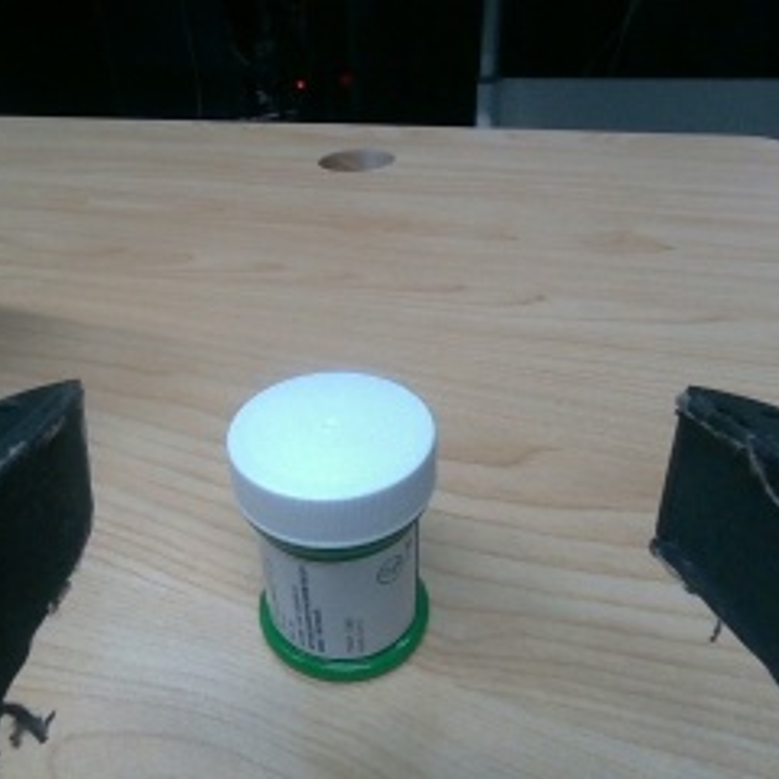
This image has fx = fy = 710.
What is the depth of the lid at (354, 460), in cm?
13.1
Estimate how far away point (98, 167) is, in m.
0.490
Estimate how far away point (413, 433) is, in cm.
13.3
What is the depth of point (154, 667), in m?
0.155
